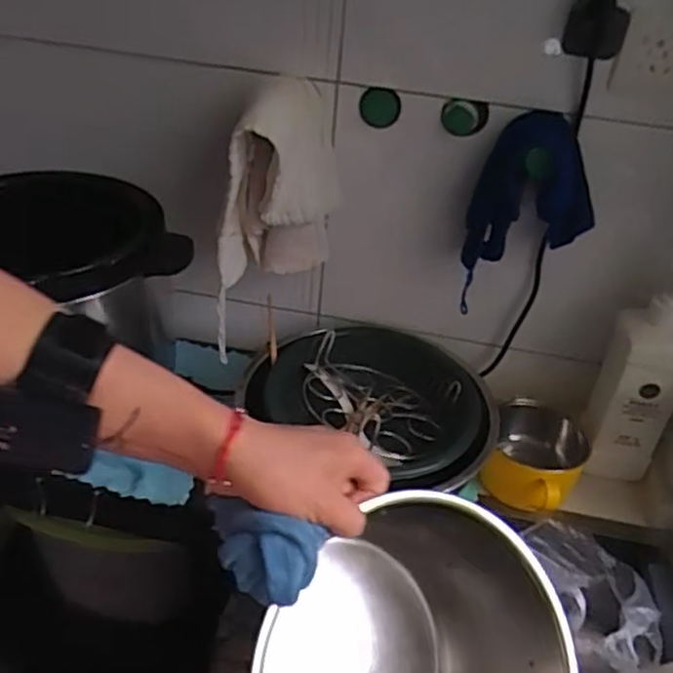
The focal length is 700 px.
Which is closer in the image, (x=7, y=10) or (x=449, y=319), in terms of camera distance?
(x=7, y=10)

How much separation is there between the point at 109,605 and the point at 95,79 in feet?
2.307

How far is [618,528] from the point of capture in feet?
2.673

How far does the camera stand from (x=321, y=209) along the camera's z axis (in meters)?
0.813

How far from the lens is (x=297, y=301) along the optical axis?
88.9 centimetres

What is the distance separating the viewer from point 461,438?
757mm

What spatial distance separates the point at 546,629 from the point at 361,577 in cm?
14.8

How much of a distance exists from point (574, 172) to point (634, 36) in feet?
0.435

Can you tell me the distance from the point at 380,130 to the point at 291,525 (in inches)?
19.77

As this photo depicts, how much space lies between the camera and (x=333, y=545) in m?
0.571

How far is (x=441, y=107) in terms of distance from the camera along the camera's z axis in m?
0.734

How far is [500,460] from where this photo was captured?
78.1 cm

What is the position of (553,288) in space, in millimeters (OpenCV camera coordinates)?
(256, -57, 824)

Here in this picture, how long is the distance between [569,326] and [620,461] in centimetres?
17.2

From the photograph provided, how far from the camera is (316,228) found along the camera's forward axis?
2.501 feet

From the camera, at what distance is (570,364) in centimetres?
87.1

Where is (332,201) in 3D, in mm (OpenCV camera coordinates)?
(-5, -155, 804)

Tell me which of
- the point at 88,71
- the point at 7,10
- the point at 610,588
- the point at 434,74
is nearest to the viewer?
the point at 610,588

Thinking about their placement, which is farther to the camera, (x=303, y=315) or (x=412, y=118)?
(x=303, y=315)

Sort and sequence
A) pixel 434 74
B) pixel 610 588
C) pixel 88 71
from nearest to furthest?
pixel 610 588 < pixel 88 71 < pixel 434 74

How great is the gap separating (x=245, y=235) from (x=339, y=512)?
17.05 inches

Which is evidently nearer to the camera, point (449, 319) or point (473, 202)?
point (473, 202)

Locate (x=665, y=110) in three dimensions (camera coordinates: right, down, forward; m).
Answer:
(0.326, -0.223, 0.692)
